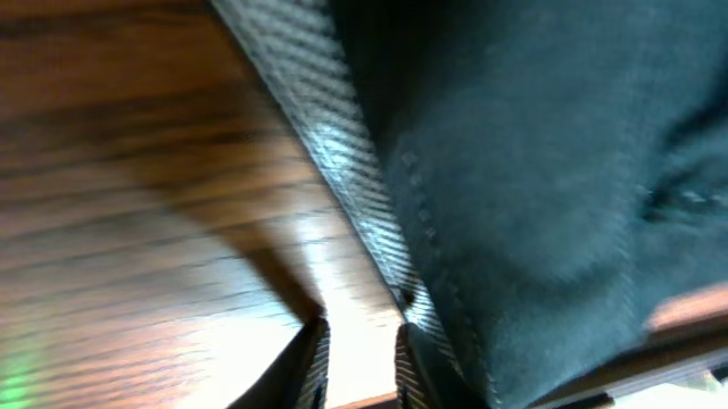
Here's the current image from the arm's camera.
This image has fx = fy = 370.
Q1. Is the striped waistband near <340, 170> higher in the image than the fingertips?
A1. Yes.

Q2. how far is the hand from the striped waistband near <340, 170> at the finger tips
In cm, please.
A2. 5.3 cm, roughly.

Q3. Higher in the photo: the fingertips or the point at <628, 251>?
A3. In the photo, the point at <628, 251> appears higher than the fingertips.

